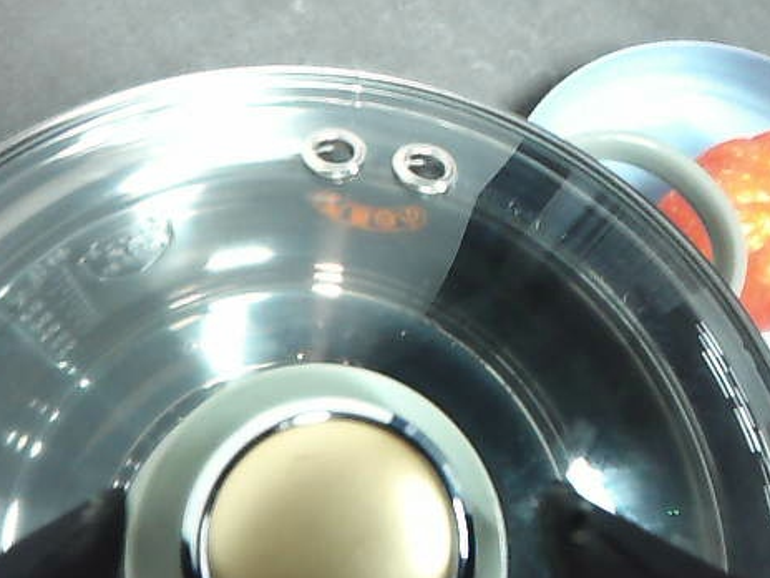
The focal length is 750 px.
[request] Guess how far the knob at (336, 552) is from the lens. Tell me briefly.
[reply] The camera is 5 inches from the knob at (336, 552).
